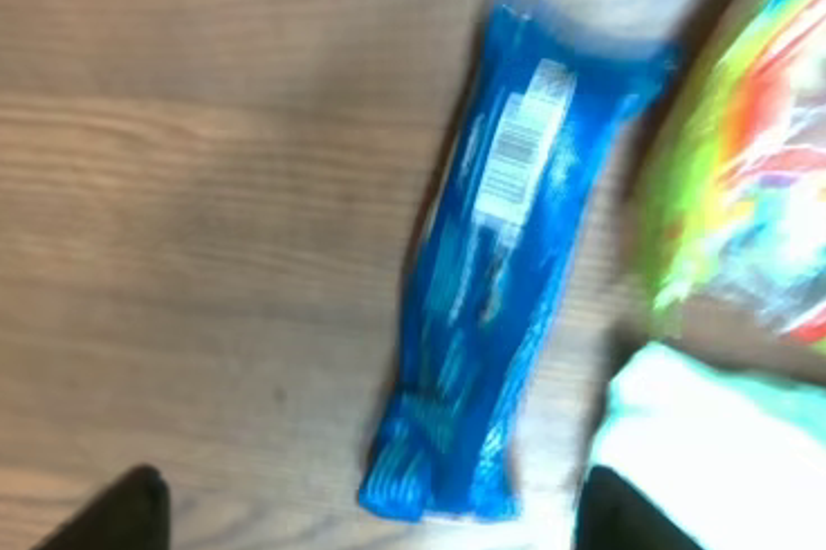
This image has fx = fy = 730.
If this photo were placed immediately to the left of another photo, would the blue bar wrapper be closer to the join than to this photo's outer edge?
yes
Which side edge, right or left, could the blue bar wrapper reach only after the longer sideways trip?
left
